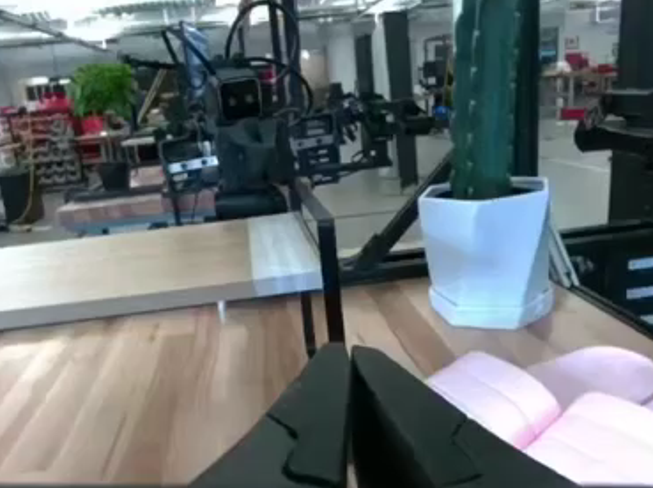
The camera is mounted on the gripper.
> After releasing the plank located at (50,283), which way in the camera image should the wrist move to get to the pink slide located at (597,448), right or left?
right
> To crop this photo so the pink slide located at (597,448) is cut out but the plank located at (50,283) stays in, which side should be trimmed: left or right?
right
